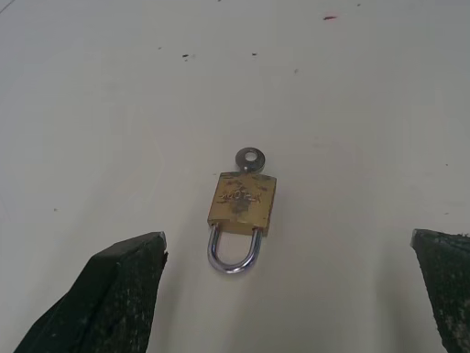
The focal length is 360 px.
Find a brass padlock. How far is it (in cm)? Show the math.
Pixel: (242, 204)
Opposite edges: (211, 205), (269, 215)
Apparent size = sqrt((269 - 211)**2 + (215 - 205)**2) = 59 px
Physical size ~ 2.4 cm
Depth = focal length * physical size / apparent size = 360 * 2.4 / 59 = 14.6 cm
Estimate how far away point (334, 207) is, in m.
0.145
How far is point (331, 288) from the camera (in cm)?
12.9
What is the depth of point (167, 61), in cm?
20.2
